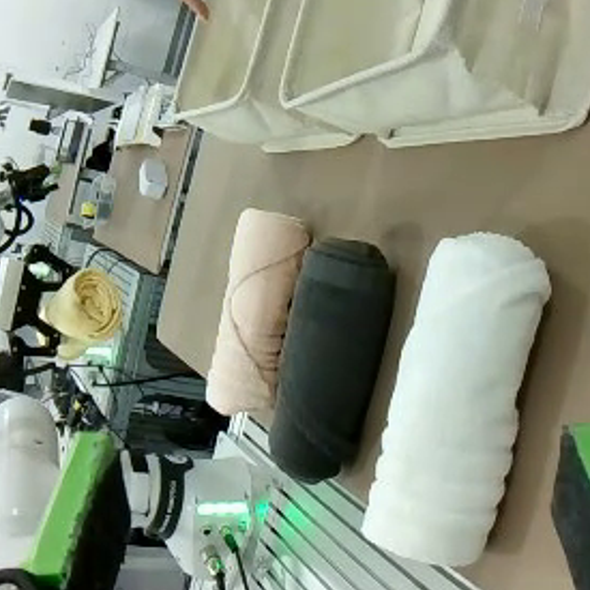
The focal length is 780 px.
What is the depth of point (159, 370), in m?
2.149
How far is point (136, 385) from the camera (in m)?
2.101
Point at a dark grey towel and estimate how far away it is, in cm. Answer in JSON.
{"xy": [342, 303], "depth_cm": 63.2}
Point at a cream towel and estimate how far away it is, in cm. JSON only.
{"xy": [264, 252], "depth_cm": 80.1}
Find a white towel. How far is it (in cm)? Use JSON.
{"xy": [451, 417], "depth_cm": 47.0}
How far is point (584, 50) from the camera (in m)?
0.509
